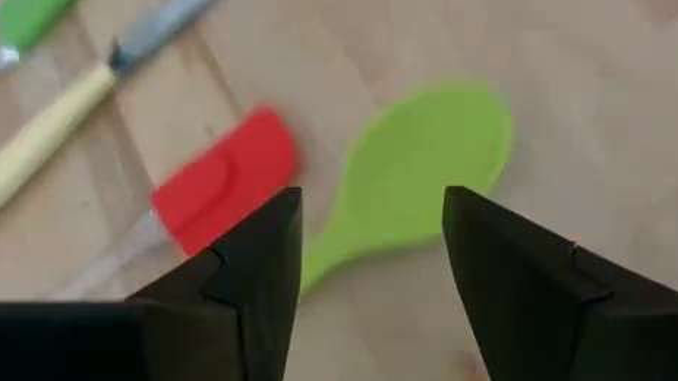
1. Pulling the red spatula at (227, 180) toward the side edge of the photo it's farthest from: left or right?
right
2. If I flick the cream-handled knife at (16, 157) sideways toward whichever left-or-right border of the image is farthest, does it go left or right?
right
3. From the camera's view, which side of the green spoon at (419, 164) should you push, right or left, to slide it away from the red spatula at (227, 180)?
left
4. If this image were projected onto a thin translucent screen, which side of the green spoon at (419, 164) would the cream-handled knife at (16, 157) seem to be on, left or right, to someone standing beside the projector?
left
